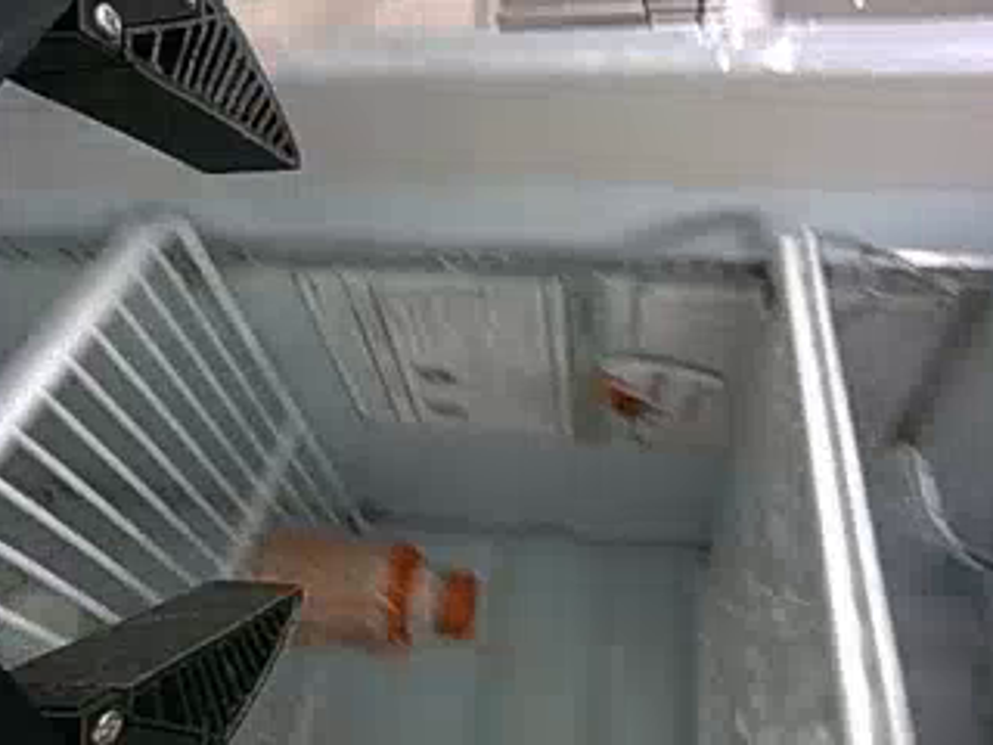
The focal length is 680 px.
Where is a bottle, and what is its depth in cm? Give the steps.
Pixel: (383, 603)
Edges: (359, 646), (367, 544)
Size in pixels = √((367 - 359)² + (646 - 544)²) = 102 px
Real size ≈ 5.4 cm
Depth = focal length · real size / size in pixels = 680 · 5.4 / 102 = 36.0 cm
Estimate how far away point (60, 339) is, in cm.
25.8
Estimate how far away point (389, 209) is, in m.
0.308
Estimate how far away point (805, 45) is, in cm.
24.4
